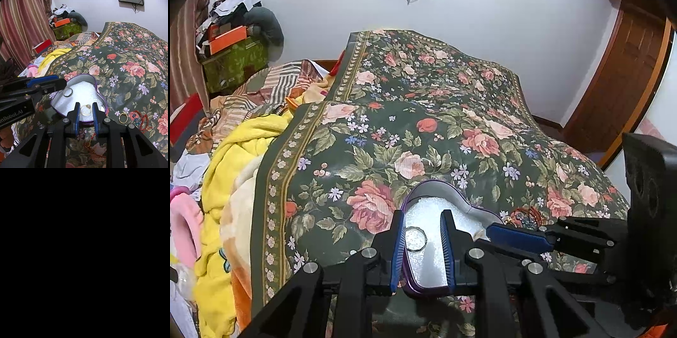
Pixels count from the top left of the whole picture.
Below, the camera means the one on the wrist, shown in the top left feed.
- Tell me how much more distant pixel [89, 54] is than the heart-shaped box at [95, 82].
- 108 mm.
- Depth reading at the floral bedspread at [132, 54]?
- 207 mm.
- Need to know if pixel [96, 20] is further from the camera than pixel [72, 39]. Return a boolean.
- True
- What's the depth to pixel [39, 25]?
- 1144 mm.
